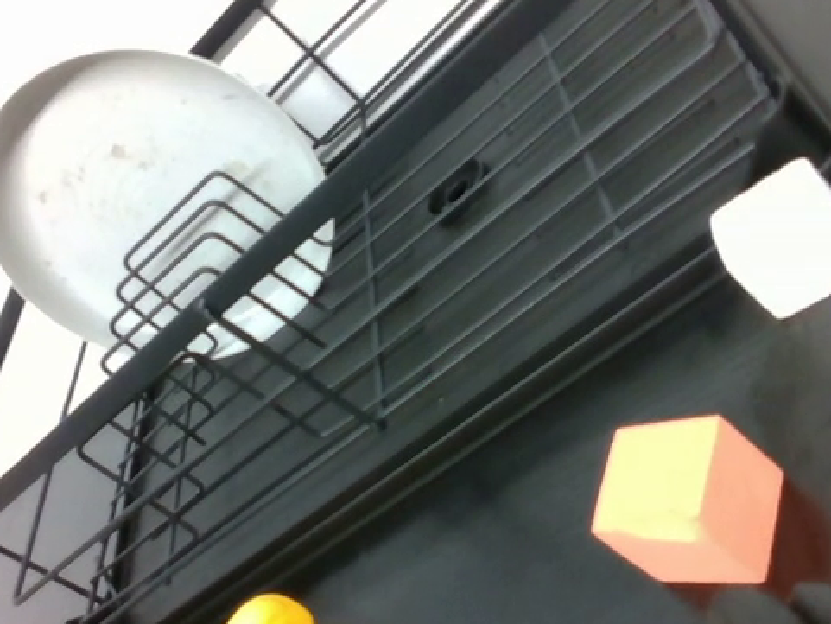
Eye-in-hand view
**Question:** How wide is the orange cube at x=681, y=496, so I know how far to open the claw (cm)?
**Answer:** 5.4

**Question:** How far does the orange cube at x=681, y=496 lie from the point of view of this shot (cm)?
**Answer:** 31.4

